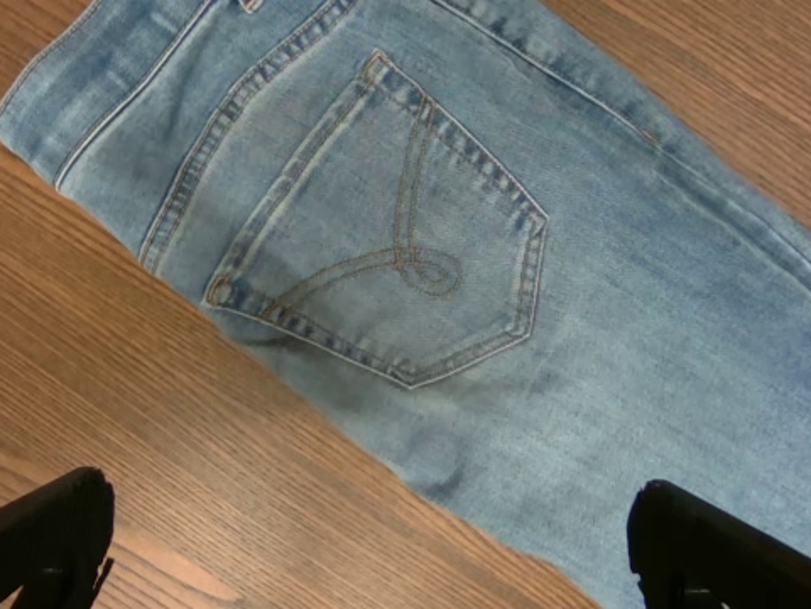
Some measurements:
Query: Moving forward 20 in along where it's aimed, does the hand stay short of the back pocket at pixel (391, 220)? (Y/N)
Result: N
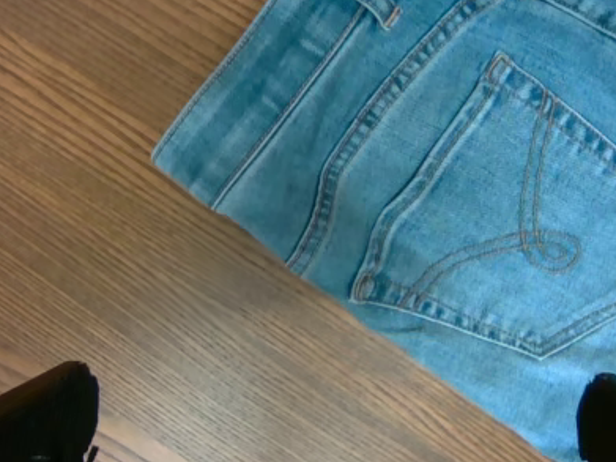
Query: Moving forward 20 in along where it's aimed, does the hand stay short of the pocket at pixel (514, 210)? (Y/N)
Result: N
